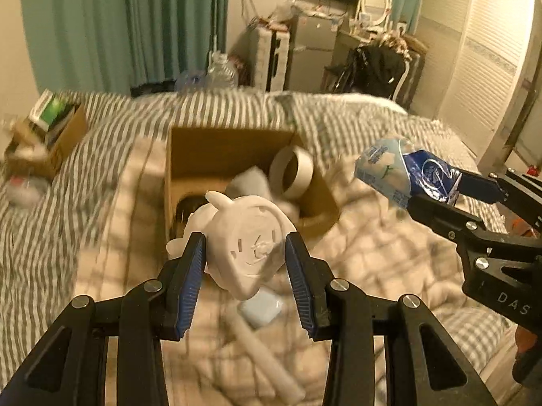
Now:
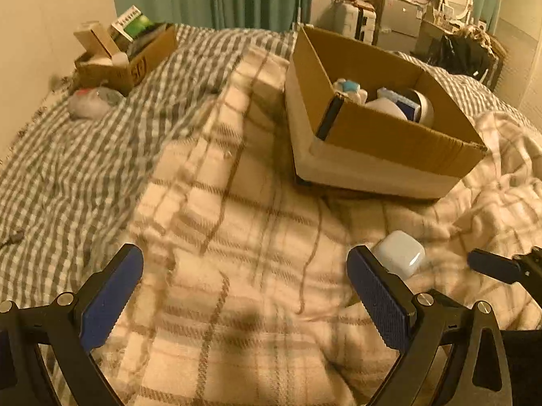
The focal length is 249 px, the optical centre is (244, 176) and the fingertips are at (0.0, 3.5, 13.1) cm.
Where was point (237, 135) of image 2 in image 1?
[125, 240]
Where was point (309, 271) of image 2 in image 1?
[192, 326]
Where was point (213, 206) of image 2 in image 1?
[118, 292]
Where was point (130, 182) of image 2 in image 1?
[65, 270]
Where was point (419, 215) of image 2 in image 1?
[278, 274]
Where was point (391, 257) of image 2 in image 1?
[250, 312]
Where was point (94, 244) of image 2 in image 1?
[52, 317]
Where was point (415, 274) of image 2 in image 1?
[273, 320]
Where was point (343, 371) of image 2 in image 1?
[223, 391]
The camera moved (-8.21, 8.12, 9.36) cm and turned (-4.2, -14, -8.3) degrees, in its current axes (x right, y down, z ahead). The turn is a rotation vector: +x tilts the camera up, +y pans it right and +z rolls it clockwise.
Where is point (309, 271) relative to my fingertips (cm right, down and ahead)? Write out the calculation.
Same point in image 1: (192, 326)
Lens distortion: too large to triangulate
Depth by eye ≈ 20.8 cm
Right of the camera ≈ 5.9 cm
Down from the camera ≈ 8.6 cm
From the fingertips = (right, down, depth) - fingertips = (5.9, 8.6, 20.8) - (0.0, 3.5, 13.1) = (5.9, 5.1, 7.7) cm
Between the fingers? no
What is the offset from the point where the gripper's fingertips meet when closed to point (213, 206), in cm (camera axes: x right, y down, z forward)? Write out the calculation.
Same point in image 1: (118, 292)
Lens distortion: too large to triangulate
Depth by eye ≈ 20.5 cm
Right of the camera = (x - centre x) · depth / focal length = (213 - 244) · 20.5 / 249 = -2.6 cm
Down from the camera = (y - centre y) · depth / focal length = (206 - 176) · 20.5 / 249 = 2.5 cm
From the fingertips = (right, down, depth) - fingertips = (-2.6, 2.5, 20.5) - (0.0, 3.5, 13.1) = (-2.6, -1.0, 7.4) cm
Between the fingers? no
